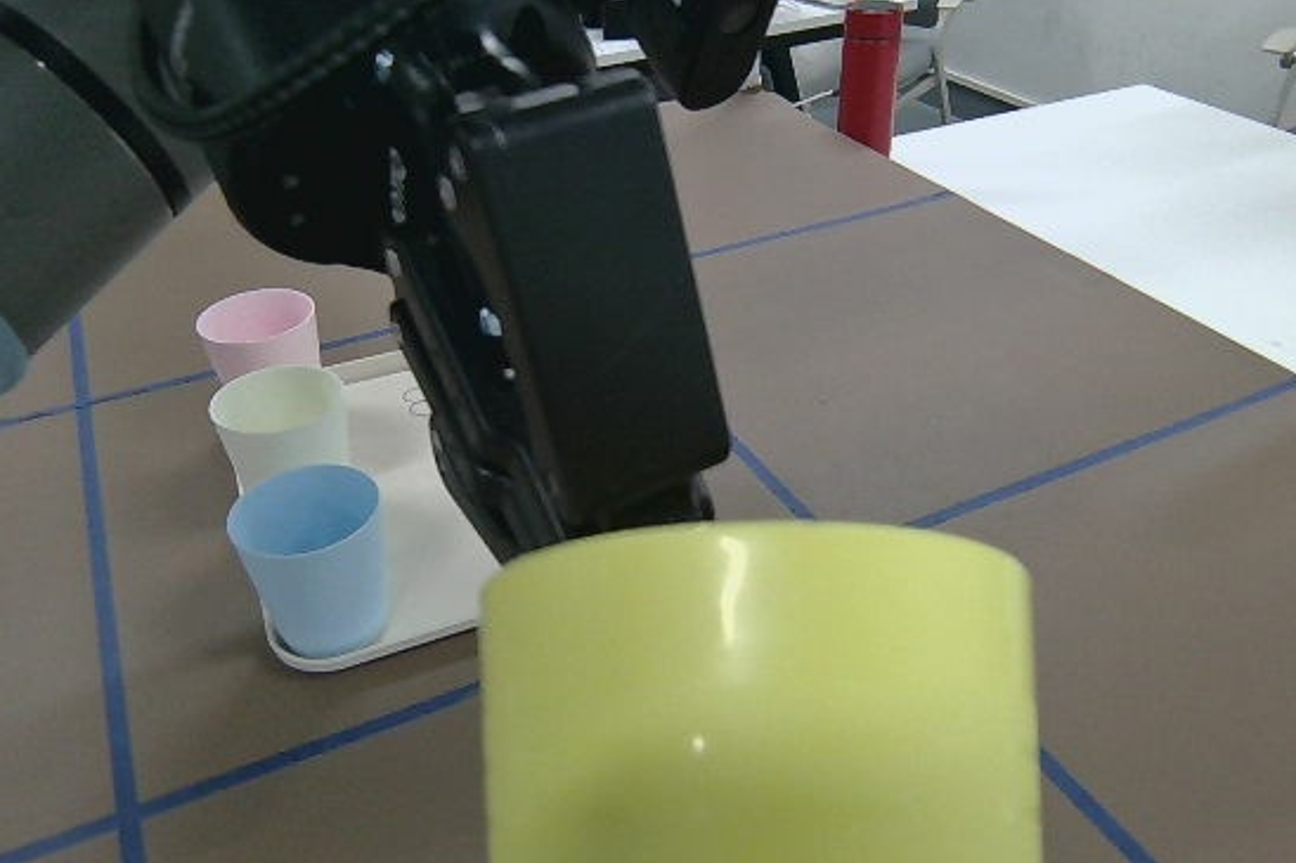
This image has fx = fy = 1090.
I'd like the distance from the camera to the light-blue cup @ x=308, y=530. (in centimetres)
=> 60 cm
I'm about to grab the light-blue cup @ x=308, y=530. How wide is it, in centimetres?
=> 7 cm
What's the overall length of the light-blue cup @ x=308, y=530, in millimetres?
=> 104 mm
